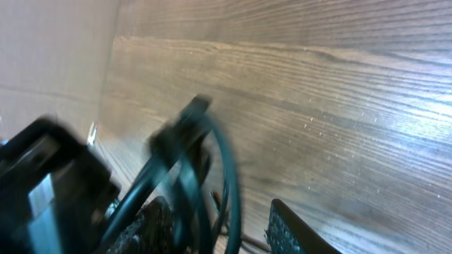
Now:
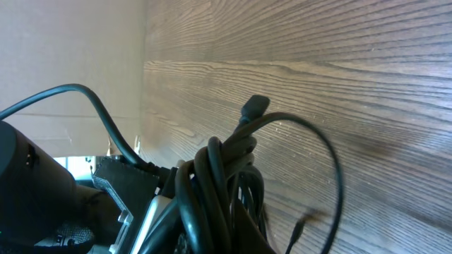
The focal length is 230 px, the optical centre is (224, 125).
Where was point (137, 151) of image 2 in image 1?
[91, 141]
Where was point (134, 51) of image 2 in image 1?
[103, 22]
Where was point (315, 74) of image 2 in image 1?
[369, 64]
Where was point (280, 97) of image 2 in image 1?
[314, 87]
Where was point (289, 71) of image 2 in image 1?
[331, 59]
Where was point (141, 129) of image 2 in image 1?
[100, 115]
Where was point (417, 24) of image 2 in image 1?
out of view
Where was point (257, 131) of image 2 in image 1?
[276, 126]
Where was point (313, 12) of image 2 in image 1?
out of view
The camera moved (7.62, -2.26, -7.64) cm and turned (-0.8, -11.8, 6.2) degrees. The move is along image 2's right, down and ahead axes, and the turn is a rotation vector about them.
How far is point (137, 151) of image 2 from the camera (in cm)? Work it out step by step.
In image 1: (91, 141)
Lens distortion: small
With the camera's turn undone = (91, 141) rotated by (0.8, 11.8, -6.2) degrees = (150, 147)
Disparity in x = 150 - 137 = 13 px
Pixels from centre = 150 - 224 = -74 px
Depth = (focal length * move right - pixels from centre * move ahead) / disparity = (230 * 7.62 - (-74) * (-7.64)) / 13 = (1752.6 - 565.36) / 13 = 1187.24 / 13 = 91.3 cm
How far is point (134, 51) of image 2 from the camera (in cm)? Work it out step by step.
In image 1: (103, 22)
Lens distortion: small
With the camera's turn undone = (103, 22) rotated by (0.8, 11.8, -6.2) degrees = (148, 37)
Disparity in x = 148 - 134 = 14 px
Pixels from centre = 148 - 224 = -76 px
Depth = (focal length * move right - pixels from centre * move ahead) / disparity = (230 * 7.62 - (-76) * (-7.64)) / 14 = (1752.6 - 580.64) / 14 = 1171.96 / 14 = 83.7 cm
